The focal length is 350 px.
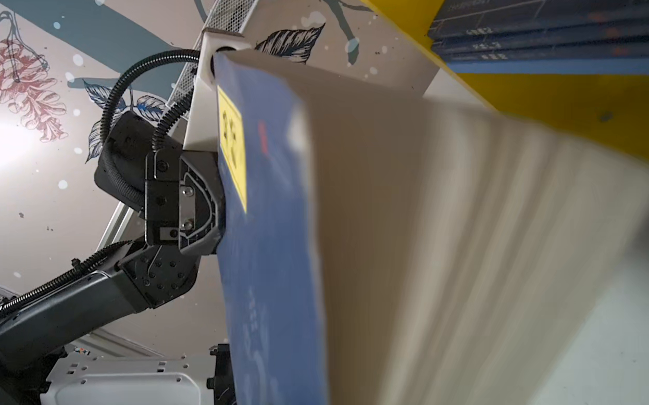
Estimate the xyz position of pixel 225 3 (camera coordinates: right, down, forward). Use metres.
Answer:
(-0.162, -0.295, 0.563)

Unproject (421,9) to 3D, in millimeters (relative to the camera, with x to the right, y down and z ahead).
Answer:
(73, -143, 306)

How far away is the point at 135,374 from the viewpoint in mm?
370

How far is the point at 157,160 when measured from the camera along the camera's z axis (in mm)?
238

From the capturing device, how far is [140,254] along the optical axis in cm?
30.4

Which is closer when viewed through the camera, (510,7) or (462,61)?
(510,7)

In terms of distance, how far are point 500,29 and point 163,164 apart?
0.747 feet

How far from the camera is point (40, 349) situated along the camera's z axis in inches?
12.27

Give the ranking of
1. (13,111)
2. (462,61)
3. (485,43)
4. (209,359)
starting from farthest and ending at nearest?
(13,111)
(209,359)
(462,61)
(485,43)

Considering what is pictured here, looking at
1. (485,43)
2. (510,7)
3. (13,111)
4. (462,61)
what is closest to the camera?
(510,7)

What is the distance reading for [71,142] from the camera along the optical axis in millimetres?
585

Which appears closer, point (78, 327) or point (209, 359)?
point (78, 327)

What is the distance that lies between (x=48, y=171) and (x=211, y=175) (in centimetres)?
57.3

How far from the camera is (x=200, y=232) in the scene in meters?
0.219

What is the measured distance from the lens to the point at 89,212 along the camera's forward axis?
0.619 meters

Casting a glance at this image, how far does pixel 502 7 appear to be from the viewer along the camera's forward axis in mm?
235

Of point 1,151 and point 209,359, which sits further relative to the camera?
point 1,151

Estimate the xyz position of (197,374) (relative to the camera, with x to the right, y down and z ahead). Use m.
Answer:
(-0.153, 0.192, 0.391)

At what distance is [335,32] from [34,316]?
61.0 cm

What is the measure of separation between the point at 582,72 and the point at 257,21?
1.753ft

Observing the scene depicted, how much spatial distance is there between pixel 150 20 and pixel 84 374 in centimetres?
52.5

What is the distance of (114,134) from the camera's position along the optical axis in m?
0.281

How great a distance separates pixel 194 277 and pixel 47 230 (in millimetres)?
497
